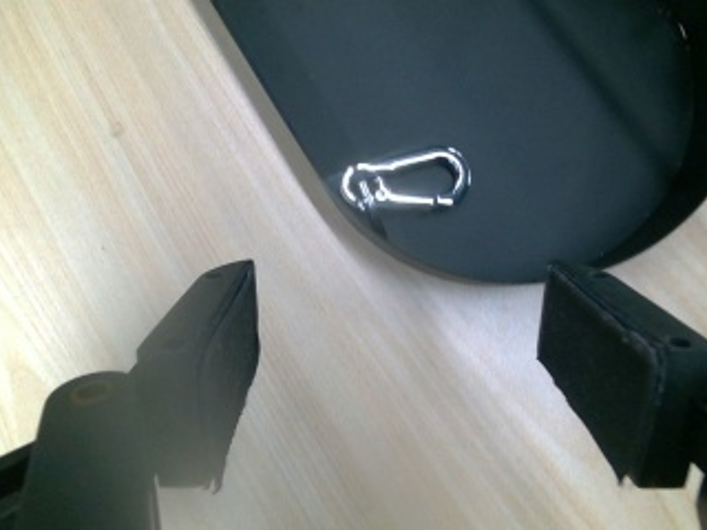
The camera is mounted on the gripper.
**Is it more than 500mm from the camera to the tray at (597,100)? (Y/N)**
N

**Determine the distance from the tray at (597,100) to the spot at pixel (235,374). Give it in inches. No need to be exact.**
about 7in

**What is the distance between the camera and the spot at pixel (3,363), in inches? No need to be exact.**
about 7in

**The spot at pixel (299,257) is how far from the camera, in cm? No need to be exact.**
about 18cm

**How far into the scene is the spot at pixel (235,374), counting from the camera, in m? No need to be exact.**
about 0.09m

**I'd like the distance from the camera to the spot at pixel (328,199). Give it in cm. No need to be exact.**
about 19cm

